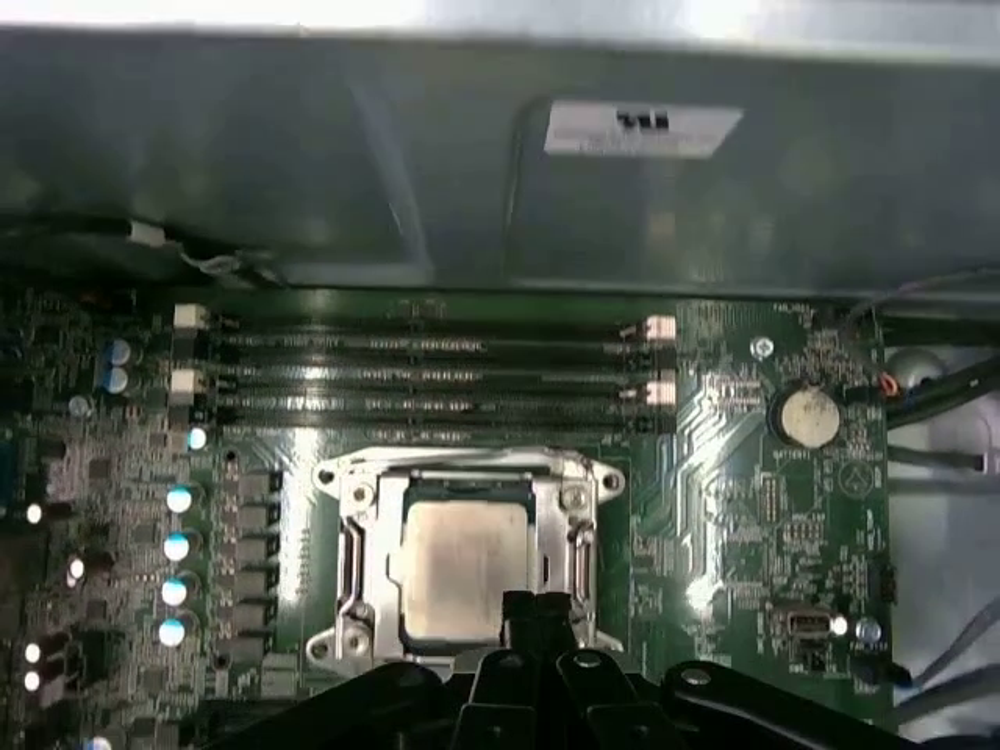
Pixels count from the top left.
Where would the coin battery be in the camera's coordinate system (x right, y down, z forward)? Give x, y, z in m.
(0.104, 0.011, 0.205)
